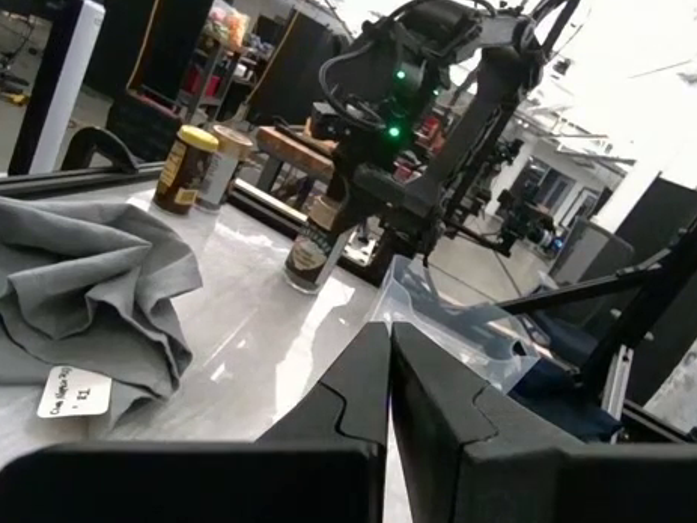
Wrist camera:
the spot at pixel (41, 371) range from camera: 0.30 m
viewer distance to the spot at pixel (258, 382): 0.40 m
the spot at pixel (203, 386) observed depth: 0.37 m
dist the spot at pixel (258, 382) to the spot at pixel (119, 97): 3.69 m
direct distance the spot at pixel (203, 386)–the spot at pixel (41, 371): 0.11 m
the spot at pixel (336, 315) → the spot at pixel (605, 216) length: 4.62 m
